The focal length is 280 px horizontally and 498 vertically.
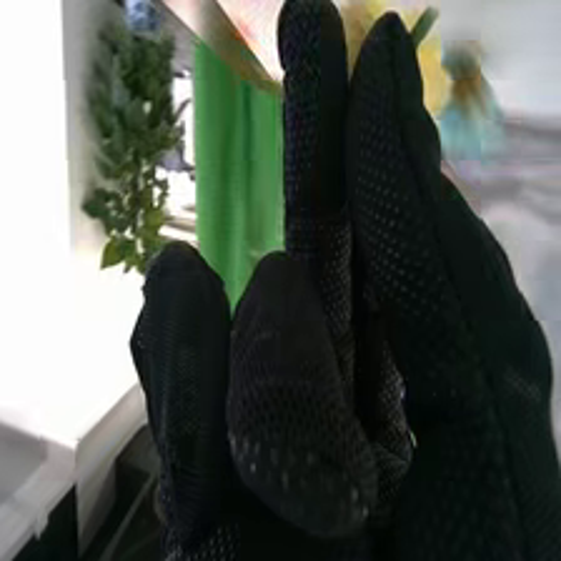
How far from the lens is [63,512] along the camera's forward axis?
6.690 ft

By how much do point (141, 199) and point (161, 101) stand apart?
19.72 inches

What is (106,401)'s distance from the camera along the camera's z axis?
2465mm

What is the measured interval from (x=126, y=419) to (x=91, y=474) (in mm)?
413

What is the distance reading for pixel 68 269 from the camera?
2.104 metres

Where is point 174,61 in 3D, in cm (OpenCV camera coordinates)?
(-91.1, -101.8, 234.9)

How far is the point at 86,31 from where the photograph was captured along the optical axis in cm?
215.3

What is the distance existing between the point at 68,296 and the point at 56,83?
2.832ft

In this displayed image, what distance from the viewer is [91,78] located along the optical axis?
7.304 feet

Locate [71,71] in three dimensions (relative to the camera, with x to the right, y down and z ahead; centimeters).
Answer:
(-156.6, -86.0, 207.3)

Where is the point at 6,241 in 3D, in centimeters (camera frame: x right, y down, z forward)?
(-198.5, -14.7, 201.5)

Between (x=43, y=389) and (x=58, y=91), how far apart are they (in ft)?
4.105

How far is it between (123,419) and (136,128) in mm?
1494

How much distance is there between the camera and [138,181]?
2426 mm

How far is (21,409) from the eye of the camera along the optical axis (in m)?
2.138

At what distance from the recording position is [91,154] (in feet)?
7.392

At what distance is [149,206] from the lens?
8.109 ft

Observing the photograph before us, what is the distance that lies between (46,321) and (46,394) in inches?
12.54
